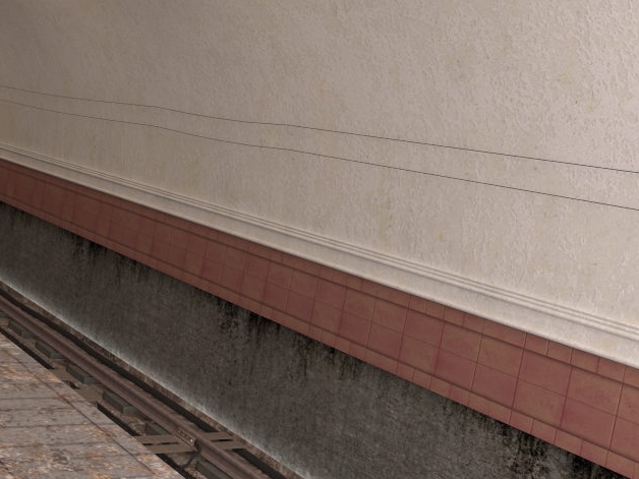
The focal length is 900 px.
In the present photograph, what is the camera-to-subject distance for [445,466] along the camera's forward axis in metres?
6.99

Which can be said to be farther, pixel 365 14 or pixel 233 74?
pixel 233 74

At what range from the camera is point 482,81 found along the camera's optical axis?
6.36m

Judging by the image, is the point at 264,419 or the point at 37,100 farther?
the point at 37,100

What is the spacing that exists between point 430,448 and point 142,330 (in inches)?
192

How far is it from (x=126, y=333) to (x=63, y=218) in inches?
98.9

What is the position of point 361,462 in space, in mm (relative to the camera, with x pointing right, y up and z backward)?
(359, -1890, -7725)

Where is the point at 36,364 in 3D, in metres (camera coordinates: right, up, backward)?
(-2.12, -0.93, -6.78)

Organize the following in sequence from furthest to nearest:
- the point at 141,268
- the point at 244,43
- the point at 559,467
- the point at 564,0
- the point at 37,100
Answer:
the point at 37,100, the point at 141,268, the point at 244,43, the point at 559,467, the point at 564,0

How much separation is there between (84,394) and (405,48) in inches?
188

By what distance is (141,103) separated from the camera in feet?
35.8

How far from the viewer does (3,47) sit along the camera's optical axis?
14180 millimetres

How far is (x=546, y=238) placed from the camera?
625cm

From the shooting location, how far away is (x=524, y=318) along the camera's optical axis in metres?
6.38

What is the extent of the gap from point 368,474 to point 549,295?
2.42 metres

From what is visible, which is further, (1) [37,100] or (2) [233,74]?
(1) [37,100]

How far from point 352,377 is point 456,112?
8.46ft

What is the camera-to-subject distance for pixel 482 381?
262 inches

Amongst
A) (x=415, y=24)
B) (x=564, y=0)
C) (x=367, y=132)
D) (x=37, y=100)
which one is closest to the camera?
(x=564, y=0)

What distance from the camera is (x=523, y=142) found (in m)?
6.27

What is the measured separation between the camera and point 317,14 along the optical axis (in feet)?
24.4

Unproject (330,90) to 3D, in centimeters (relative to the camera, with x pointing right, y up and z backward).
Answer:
(9, 131, -783)

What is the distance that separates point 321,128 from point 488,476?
334cm
